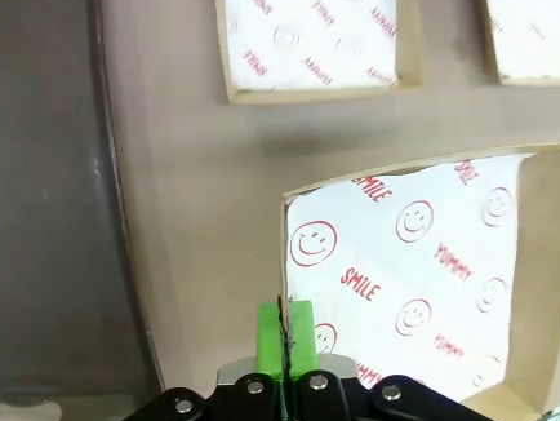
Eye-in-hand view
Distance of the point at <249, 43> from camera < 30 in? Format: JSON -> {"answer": true}
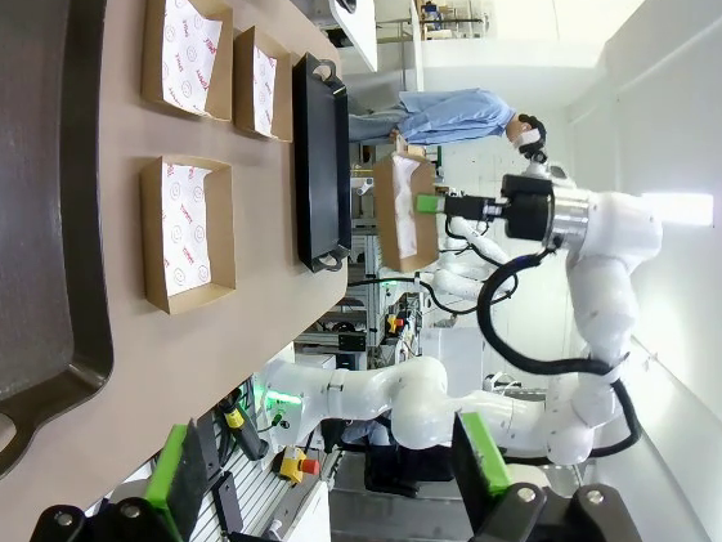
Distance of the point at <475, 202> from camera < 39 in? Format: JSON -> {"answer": true}
